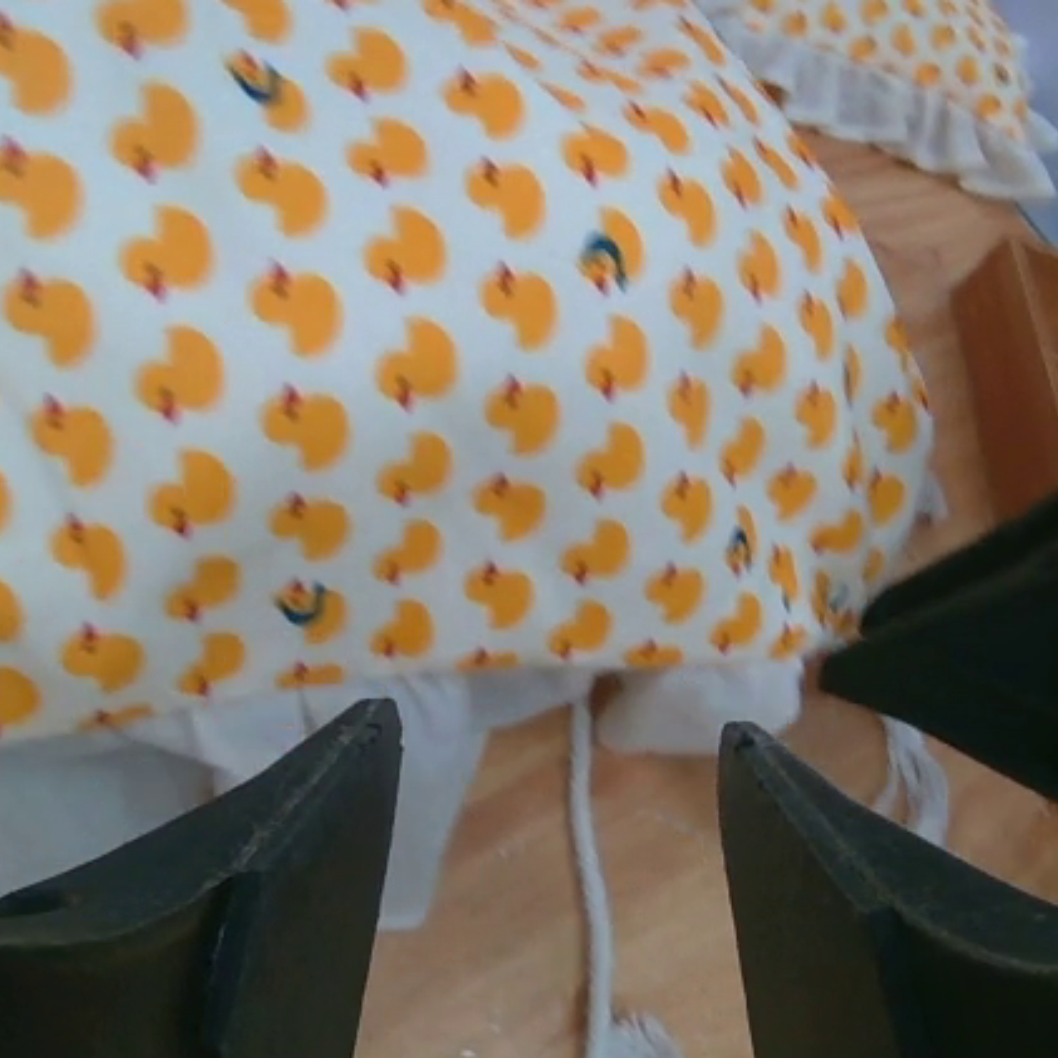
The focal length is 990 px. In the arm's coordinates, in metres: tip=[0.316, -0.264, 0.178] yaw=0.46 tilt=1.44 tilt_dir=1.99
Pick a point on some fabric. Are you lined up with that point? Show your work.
Fabric: pixel (229, 350)
Going straight down, the gripper lands at: (370, 955)
Offset right in the image ≈ -0.062 m
Offset up in the image ≈ 0.070 m
Image right, in the arm's axes = (cos(yaw), sin(yaw)) = (cos(0.46), sin(0.46)) = (0.896, 0.444)
Image up, in the arm's axes = (-sin(yaw), cos(yaw)) = (-0.444, 0.896)
Move = offset right × image right + offset up × image up = -0.062 × (0.896, 0.444) + 0.070 × (-0.444, 0.896) = (-0.087, 0.035) m
Goal = tip + move = (0.316, -0.264) + (-0.087, 0.035) = (0.229, -0.229) m
Length of the move = √((-0.087)² + 0.035²) = 0.094 m
Lined up (within 0.02 m)? 0.094 ≥ 0.02, so no
